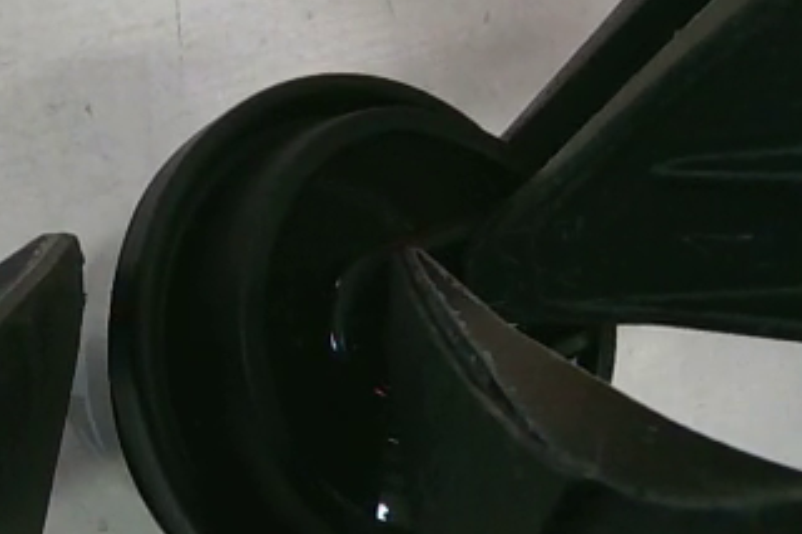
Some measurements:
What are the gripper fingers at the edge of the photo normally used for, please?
Grasping and holding objects
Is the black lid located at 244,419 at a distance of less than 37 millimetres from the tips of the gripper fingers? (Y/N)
Y
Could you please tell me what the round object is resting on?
The round object is resting on a pale, lightly marked surface.
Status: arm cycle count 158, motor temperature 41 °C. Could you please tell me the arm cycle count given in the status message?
158 cycles
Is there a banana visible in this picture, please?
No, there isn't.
